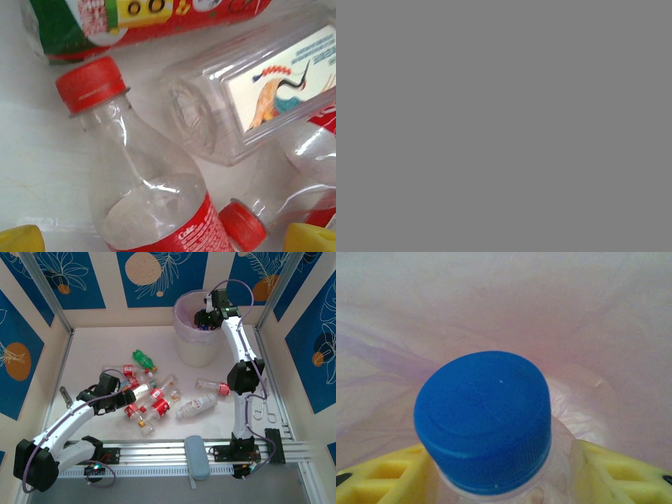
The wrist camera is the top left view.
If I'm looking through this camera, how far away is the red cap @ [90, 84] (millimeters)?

approx. 116 millimeters

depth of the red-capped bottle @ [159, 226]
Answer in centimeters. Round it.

approx. 12 centimeters

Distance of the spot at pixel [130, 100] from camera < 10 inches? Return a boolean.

true

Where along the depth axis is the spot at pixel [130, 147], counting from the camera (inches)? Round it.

approx. 5 inches

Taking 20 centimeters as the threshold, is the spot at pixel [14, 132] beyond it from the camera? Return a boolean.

false

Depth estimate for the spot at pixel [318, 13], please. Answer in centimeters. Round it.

approx. 14 centimeters

